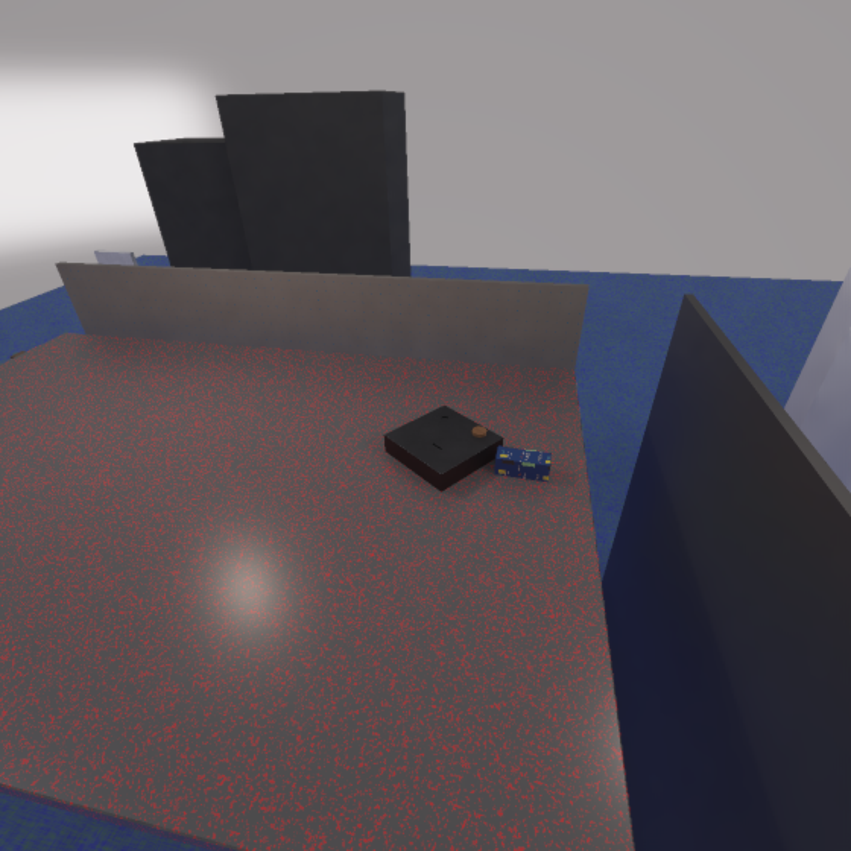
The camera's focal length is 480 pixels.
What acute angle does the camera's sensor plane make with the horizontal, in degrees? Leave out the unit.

56

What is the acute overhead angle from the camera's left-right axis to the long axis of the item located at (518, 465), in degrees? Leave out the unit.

14

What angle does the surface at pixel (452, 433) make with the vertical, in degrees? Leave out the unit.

90

